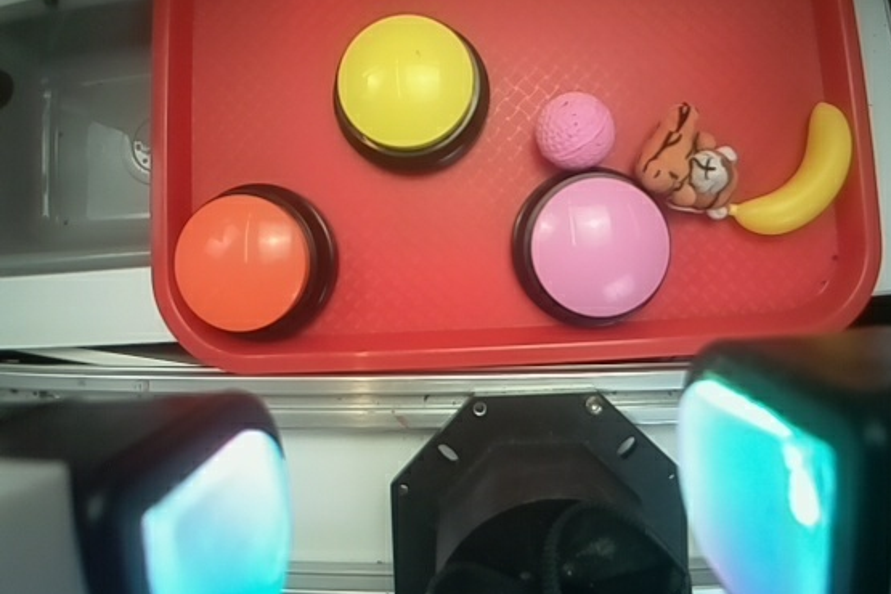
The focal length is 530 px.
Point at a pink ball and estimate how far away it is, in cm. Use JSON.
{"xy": [575, 130], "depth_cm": 26.7}
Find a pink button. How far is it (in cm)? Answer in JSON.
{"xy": [594, 243], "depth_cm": 26.7}
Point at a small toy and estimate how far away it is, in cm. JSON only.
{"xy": [687, 164], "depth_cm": 27.4}
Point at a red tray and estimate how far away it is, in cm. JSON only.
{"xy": [482, 326], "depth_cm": 29.6}
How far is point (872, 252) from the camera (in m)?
0.284
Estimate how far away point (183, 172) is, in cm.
30.1
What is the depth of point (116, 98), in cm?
33.7
